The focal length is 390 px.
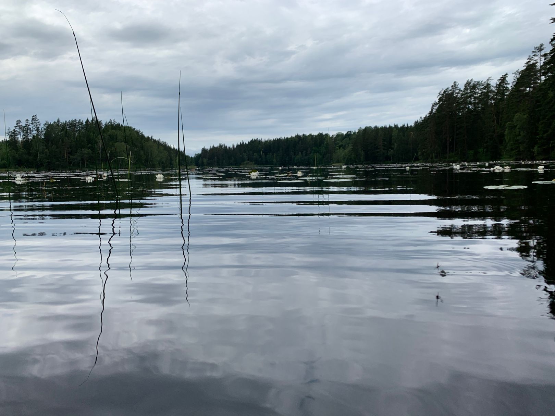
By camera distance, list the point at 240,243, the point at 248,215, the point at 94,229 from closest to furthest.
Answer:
the point at 240,243 < the point at 94,229 < the point at 248,215

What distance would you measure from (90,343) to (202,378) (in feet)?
4.27

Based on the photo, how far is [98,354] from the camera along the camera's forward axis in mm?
3320

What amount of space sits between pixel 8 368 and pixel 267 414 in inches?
84.6

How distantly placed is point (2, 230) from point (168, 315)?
29.0ft

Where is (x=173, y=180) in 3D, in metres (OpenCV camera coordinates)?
(-11.00, -2.91, 41.84)

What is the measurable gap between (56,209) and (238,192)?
34.9 feet

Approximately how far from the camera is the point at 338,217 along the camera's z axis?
38.8 feet

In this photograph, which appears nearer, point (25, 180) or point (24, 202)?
point (24, 202)

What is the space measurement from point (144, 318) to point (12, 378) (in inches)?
50.1

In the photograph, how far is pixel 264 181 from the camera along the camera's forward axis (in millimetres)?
37250

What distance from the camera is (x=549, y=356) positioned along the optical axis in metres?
3.11

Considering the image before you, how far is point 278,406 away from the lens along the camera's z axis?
258cm

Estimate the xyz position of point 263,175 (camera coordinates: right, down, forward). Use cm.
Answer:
(-201, -464, 5562)

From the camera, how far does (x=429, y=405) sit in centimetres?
256

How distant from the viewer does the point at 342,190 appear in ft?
74.9

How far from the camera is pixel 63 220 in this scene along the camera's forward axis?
40.1 feet

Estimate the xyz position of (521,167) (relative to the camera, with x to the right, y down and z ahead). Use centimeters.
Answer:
(2686, -444, 4331)

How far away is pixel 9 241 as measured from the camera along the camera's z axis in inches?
350

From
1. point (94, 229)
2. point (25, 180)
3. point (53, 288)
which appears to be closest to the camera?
point (53, 288)

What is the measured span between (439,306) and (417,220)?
673cm

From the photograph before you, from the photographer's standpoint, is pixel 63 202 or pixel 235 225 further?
pixel 63 202

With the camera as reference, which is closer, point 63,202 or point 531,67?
point 63,202
